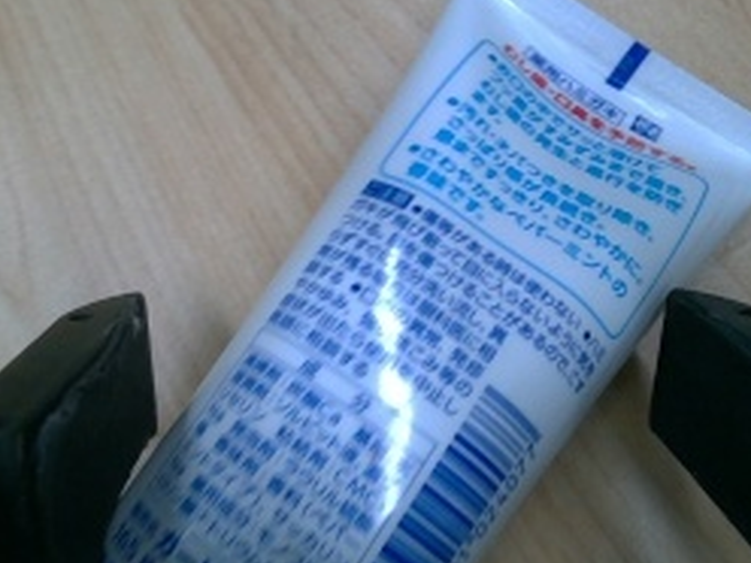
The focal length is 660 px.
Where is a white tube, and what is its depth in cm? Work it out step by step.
Position in the image: (434, 370)
Endpoints: (272, 288), (542, 462)
Apparent size = √((542 - 272)² + (462 - 288)²) = 321 px
Physical size ≈ 4.2 cm
Distance from the camera = focal length · physical size / apparent size = 660 · 4.2 / 321 = 8.6 cm
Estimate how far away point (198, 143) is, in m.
0.12
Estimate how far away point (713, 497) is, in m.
0.08
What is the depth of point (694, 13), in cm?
11.8
